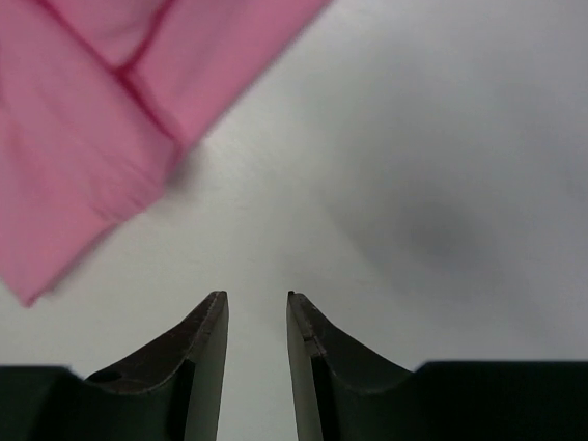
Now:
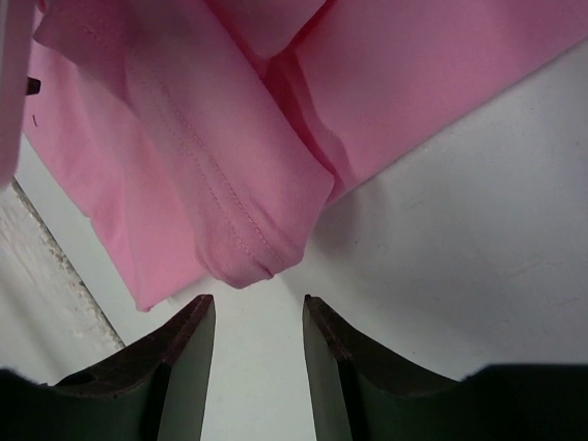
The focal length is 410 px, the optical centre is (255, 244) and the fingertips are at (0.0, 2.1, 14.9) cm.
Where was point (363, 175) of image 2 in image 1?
[194, 136]
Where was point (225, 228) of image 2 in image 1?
[106, 179]
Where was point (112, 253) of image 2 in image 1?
out of view
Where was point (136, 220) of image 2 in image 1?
[13, 214]
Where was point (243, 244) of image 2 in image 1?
[121, 186]
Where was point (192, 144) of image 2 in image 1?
[69, 130]
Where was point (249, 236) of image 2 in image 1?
[124, 180]
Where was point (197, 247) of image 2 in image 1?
[88, 199]
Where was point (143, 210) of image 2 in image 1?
[19, 202]
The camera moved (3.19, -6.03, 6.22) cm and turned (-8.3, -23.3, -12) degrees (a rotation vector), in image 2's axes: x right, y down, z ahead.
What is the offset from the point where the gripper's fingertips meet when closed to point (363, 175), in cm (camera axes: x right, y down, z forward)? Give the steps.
In image 1: (194, 136)
Lens distortion: small
Without the rotation = (194, 136) rotated by (8.3, 23.3, 12) degrees = (397, 71)
Disparity in y = 71 - 175 = -104 px
Pixels from centre = 71 - 244 = -173 px
Depth = (focal length * move down - pixels from centre * move ahead) / disparity = (410 * (-6.03) - (-173) * 6.22) / (-104) = (-2472.3 - (-1076.06)) / (-104) = -1396.24 / (-104) = 13.4 cm
Right of the camera = (x - centre x) * depth / focal length = (363 - 255) * 13.4 / 410 = 3.5 cm
Down from the camera = (y - centre y) * depth / focal length = (175 - 244) * 13.4 / 410 = -2.3 cm
From the fingertips = (right, down, depth) - fingertips = (3.5, -2.3, 13.4) - (0.0, 2.1, 14.9) = (3.5, -4.4, -1.5) cm
Between the fingers? no
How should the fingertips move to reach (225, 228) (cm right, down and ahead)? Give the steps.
In image 1: (106, 179)
Lens distortion: small
Without the rotation = (106, 179) rotated by (8.3, 23.3, 12) degrees = (298, 109)
Disparity in y = 109 - 228 = -119 px
Pixels from centre = 109 - 244 = -135 px
Depth = (focal length * move down - pixels from centre * move ahead) / disparity = (410 * (-6.03) - (-135) * 6.22) / (-119) = (-2472.3 - (-839.7)) / (-119) = -1632.6 / (-119) = 13.7 cm
Right of the camera = (x - centre x) * depth / focal length = (225 - 255) * 13.7 / 410 = -1.0 cm
Down from the camera = (y - centre y) * depth / focal length = (228 - 244) * 13.7 / 410 = -0.5 cm
From the fingertips = (right, down, depth) - fingertips = (-1.0, -0.5, 13.7) - (0.0, 2.1, 14.9) = (-1.0, -2.6, -1.2) cm
Between the fingers? no
